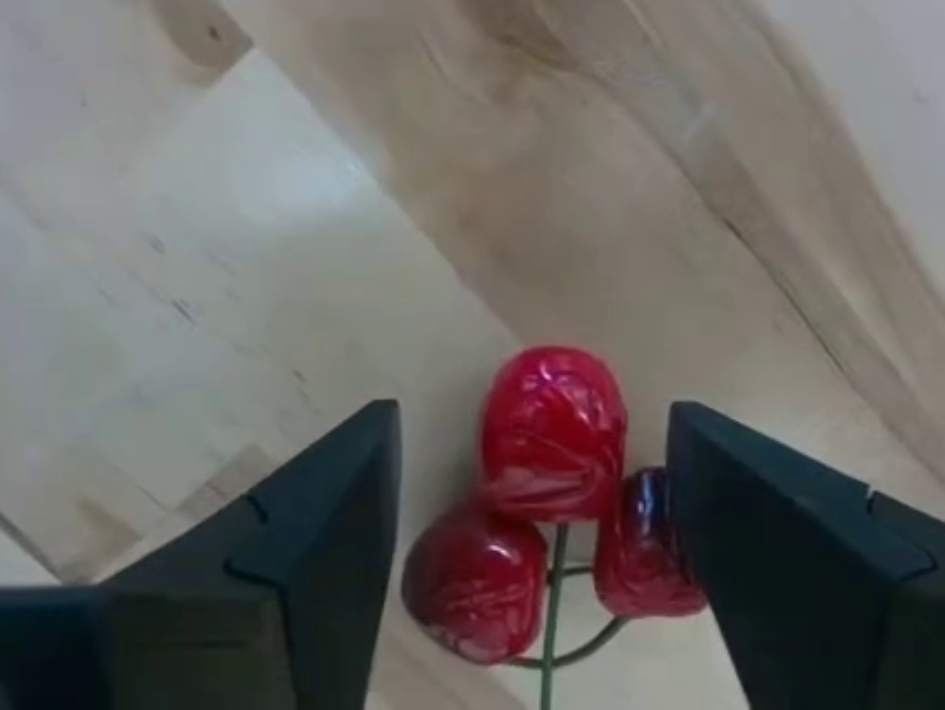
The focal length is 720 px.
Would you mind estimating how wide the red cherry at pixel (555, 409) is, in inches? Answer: 0.9 in
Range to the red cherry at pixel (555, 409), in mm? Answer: 108 mm
